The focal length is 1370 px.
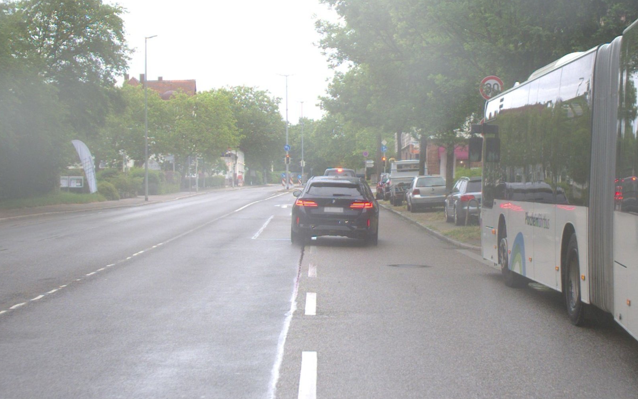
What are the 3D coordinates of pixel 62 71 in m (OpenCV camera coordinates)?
(-13.47, -6.67, 71.61)

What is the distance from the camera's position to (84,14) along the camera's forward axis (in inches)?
2822

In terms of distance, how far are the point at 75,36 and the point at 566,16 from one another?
47.0 metres

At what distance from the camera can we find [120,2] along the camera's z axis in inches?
2903

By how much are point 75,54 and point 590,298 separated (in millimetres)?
60359

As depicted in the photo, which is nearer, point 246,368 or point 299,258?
point 246,368

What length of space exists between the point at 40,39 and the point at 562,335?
5590 centimetres

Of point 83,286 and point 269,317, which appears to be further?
point 83,286

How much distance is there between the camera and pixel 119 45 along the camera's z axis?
70.9 metres

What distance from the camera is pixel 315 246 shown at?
94.1ft

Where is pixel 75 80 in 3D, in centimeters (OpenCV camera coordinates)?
(-1344, -653, 7523)

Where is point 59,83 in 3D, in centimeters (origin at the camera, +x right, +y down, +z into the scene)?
(-1229, -544, 6458)

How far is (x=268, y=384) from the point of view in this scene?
31.3 ft

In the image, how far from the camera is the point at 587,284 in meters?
14.0

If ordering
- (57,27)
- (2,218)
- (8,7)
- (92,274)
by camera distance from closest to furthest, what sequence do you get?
(92,274) → (2,218) → (8,7) → (57,27)

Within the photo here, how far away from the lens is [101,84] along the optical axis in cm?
7381

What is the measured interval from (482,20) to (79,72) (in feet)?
128

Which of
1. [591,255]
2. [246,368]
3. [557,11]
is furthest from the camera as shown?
[557,11]

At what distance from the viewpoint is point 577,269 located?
14.3 metres

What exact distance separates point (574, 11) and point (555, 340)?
17.2m

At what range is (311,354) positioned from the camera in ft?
36.7

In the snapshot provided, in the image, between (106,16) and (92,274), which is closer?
(92,274)

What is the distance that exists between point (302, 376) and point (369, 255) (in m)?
16.0
